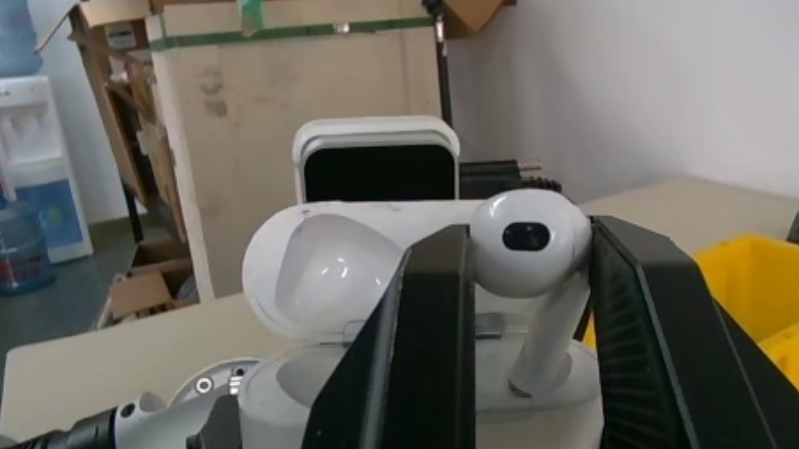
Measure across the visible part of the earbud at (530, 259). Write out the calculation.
Real span ≈ 1.5 cm
Edges: (530, 190), (530, 297)
Span in the image = 297 − 190 = 107 px
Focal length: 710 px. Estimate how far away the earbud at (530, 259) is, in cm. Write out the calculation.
Distance = focal length × real span / span in the image = 710 × 1.5 / 107 = 10.0 cm
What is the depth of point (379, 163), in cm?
18.9
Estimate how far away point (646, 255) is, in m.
0.080
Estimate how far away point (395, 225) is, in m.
0.118
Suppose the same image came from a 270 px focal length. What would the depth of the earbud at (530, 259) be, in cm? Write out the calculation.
Distance = focal length × real span / span in the image = 270 × 1.5 / 107 = 3.8 cm
